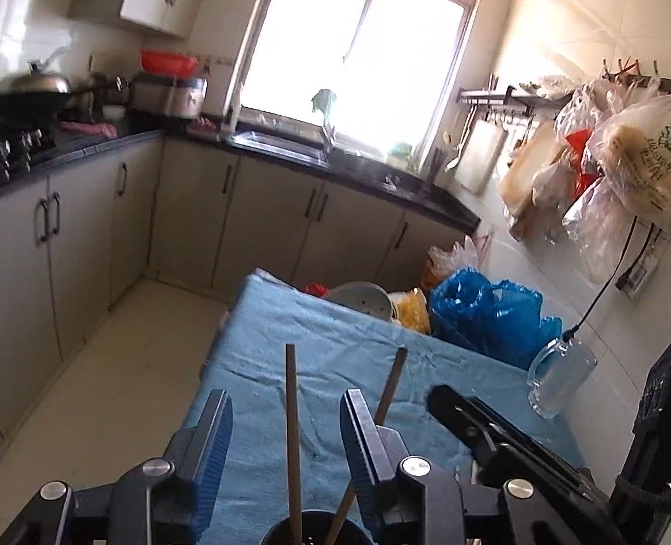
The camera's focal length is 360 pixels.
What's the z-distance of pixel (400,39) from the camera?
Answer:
171.7 cm
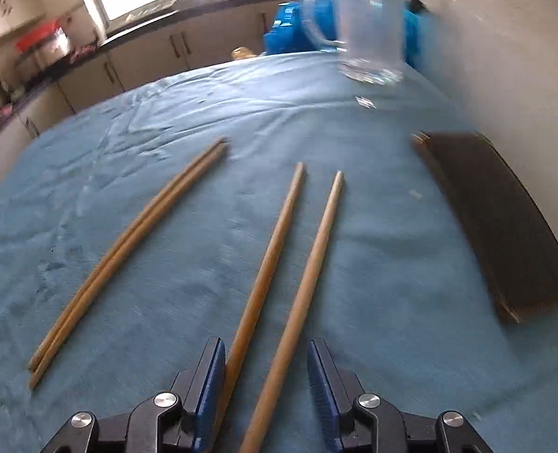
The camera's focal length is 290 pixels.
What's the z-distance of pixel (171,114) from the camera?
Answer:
30.7 cm
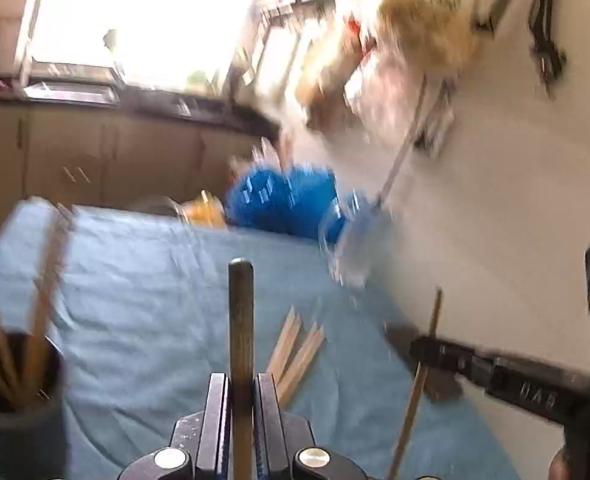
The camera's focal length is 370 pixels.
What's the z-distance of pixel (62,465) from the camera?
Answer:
21.2 cm
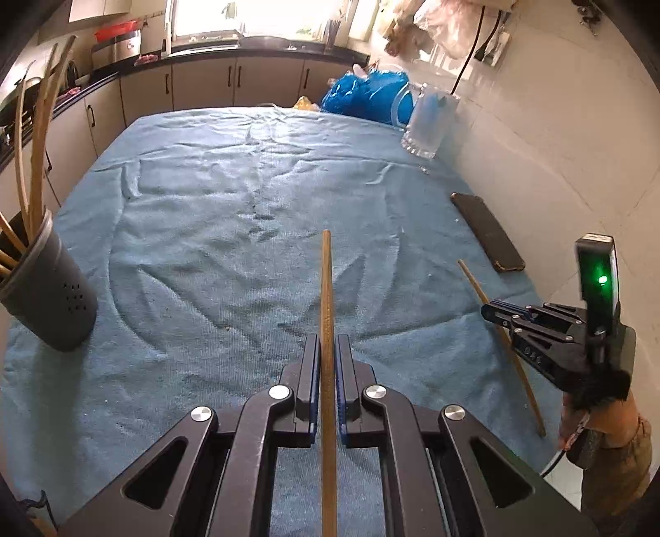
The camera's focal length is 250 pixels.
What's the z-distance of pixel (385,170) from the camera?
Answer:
37.8 cm
